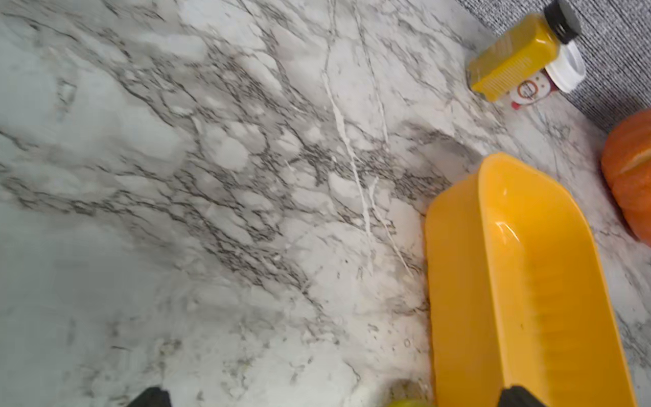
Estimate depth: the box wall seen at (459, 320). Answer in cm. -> approximately 21.9cm
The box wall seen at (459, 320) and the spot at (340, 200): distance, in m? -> approximately 0.107m
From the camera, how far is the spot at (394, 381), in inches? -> approximately 8.7in
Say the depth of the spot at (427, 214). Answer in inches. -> approximately 10.9in
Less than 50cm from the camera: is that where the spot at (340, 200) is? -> yes
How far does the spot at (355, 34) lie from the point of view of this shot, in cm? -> approximately 31.0cm
